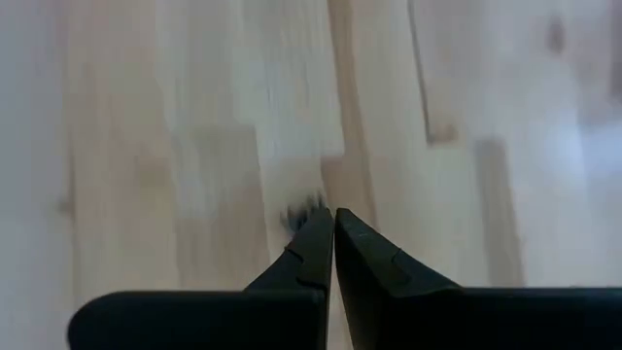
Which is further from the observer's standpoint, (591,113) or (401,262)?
(591,113)

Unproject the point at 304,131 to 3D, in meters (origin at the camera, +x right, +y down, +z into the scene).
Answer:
(-0.001, -0.021, 0.159)

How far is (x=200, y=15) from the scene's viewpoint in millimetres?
158

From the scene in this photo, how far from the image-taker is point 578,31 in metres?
0.176

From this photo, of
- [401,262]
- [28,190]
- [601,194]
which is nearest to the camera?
[401,262]

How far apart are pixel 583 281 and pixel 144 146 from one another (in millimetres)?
238

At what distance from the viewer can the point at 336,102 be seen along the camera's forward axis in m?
0.162

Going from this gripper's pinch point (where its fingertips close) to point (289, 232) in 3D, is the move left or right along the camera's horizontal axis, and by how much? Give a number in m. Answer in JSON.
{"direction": "left", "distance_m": 0.019}

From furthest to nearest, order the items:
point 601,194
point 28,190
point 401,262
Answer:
point 601,194 → point 28,190 → point 401,262

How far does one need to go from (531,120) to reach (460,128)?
0.041m

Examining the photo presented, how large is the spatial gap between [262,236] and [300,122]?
0.196ft

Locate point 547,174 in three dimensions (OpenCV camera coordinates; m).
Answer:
(0.130, 0.000, 0.169)

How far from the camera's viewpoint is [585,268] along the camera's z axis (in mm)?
168

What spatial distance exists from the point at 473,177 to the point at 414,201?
0.035 meters

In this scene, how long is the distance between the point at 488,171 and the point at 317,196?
0.302 ft

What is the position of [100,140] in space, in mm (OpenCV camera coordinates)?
(-99, -16, 151)

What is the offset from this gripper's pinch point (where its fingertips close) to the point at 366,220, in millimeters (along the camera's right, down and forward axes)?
(19, 5, 50)

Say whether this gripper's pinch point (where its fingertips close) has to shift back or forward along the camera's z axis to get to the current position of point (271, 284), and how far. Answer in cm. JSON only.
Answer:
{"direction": "back", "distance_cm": 5.0}

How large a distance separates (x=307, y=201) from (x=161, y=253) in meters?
0.074

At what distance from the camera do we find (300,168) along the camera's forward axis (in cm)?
15.8

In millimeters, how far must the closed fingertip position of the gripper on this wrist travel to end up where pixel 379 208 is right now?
58

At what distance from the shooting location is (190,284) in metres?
0.151

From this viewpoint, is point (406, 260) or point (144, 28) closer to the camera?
point (406, 260)

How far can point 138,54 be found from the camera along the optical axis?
15.5 cm

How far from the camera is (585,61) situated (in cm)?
17.5

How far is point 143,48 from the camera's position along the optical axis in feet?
0.508

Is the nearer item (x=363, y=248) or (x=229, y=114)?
(x=363, y=248)
